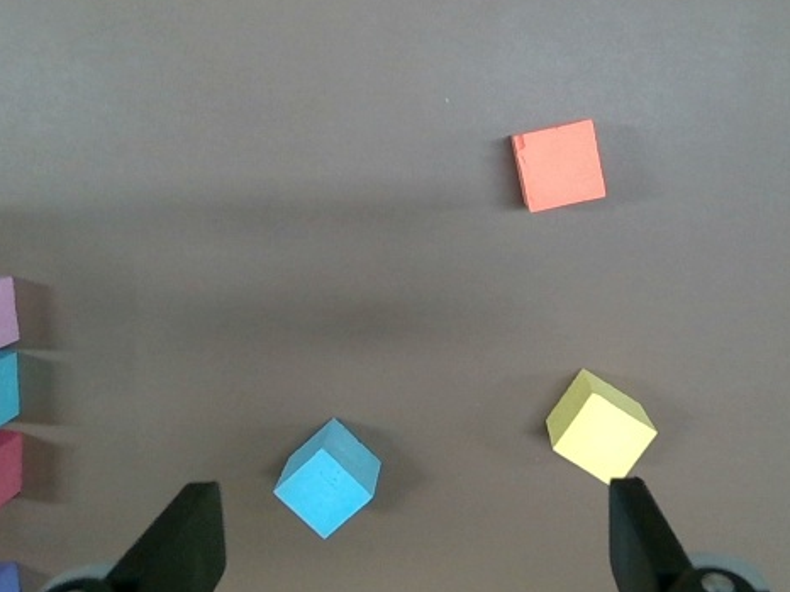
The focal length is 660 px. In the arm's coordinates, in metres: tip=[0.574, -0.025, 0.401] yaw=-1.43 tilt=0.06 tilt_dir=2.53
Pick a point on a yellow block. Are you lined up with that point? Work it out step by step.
Yellow block: at (599, 428)
Spot straight below the gripper: (465, 241)
Offset right in the picture ≈ 0.108 m
Offset up in the picture ≈ -0.145 m
Picture right, in the arm's axes = (cos(yaw), sin(yaw)) = (cos(-1.43), sin(-1.43)) = (0.140, -0.990)
Picture up, in the arm's axes = (-sin(yaw), cos(yaw)) = (0.990, 0.140)
Move = offset right × picture right + offset up × picture up = 0.108 × (0.140, -0.990) + (-0.145) × (0.990, 0.140) = (-0.128, -0.127) m
Goal = tip + move = (0.574, -0.025) + (-0.128, -0.127) = (0.446, -0.152) m
Length of the move = √((-0.128)² + (-0.127)²) = 0.180 m
Lined up (within 0.02 m)? 0.180 ≥ 0.02, so no
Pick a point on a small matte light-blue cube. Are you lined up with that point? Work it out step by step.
Small matte light-blue cube: at (328, 482)
Spot straight below the gripper: (465, 241)
Offset right in the picture ≈ -0.114 m
Offset up in the picture ≈ -0.192 m
Picture right, in the arm's axes = (cos(yaw), sin(yaw)) = (cos(-1.43), sin(-1.43)) = (0.140, -0.990)
Picture up, in the arm's axes = (-sin(yaw), cos(yaw)) = (0.990, 0.140)
Move = offset right × picture right + offset up × picture up = -0.114 × (0.140, -0.990) + (-0.192) × (0.990, 0.140) = (-0.206, 0.086) m
Goal = tip + move = (0.574, -0.025) + (-0.206, 0.086) = (0.368, 0.061) m
Length of the move = √((-0.206)² + 0.086²) = 0.223 m
Lined up (within 0.02 m)? 0.223 ≥ 0.02, so no
